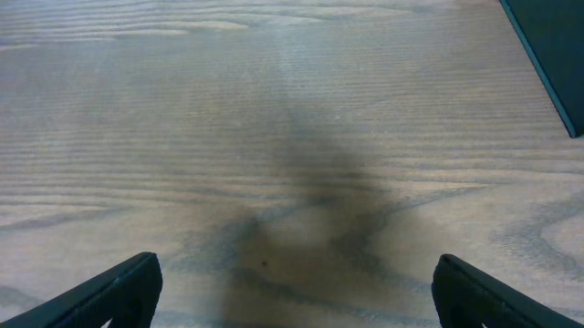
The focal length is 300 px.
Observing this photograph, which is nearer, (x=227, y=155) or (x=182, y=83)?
(x=227, y=155)

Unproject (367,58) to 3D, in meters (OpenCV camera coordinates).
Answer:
(0.065, -0.094, 0.262)

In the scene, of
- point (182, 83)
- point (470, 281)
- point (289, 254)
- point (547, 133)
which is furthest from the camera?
point (182, 83)

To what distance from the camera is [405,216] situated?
0.20 meters

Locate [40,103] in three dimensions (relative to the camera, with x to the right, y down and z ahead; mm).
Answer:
(-230, -55, 266)

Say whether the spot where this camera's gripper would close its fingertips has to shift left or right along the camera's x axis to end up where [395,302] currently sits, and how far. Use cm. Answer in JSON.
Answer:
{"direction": "right", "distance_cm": 6.1}

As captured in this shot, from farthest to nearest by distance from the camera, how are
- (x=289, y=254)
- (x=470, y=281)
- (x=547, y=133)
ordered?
1. (x=547, y=133)
2. (x=289, y=254)
3. (x=470, y=281)

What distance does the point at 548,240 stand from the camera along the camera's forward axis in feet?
0.60

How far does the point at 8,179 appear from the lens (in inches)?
9.15

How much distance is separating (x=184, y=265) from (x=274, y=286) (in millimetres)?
61

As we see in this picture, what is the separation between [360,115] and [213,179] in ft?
0.41

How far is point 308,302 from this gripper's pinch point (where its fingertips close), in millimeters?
98

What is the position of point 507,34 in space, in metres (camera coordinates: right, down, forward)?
(0.192, -0.117, 0.263)

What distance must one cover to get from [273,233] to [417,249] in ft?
0.31

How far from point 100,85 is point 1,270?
6.40 inches

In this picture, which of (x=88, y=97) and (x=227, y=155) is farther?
(x=88, y=97)

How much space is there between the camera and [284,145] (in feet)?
0.75

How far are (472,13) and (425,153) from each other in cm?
16.5

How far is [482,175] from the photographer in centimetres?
20.6

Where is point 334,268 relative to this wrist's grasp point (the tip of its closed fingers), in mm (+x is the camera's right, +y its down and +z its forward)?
(26, 32, 91)

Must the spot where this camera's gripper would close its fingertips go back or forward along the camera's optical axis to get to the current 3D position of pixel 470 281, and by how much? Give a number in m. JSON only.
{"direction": "back", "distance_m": 0.021}

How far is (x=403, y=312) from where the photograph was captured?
0.17m

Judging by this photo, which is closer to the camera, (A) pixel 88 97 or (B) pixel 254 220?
(B) pixel 254 220

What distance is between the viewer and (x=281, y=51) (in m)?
0.27

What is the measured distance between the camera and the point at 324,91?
9.79 inches

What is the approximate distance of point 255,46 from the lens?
27.8 centimetres

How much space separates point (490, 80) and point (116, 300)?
28.6 centimetres
